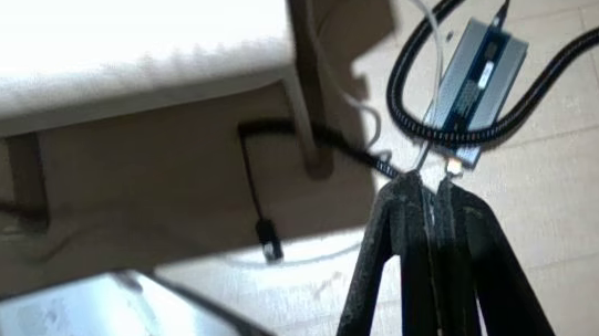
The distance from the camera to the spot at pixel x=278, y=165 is 44 in.
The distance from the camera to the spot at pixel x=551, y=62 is 47 in.
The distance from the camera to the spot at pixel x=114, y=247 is 44 in.
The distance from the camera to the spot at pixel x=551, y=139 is 47 in.
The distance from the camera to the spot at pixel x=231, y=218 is 43 in.
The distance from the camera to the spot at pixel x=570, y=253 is 46 in.
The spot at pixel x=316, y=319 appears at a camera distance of 42 in.
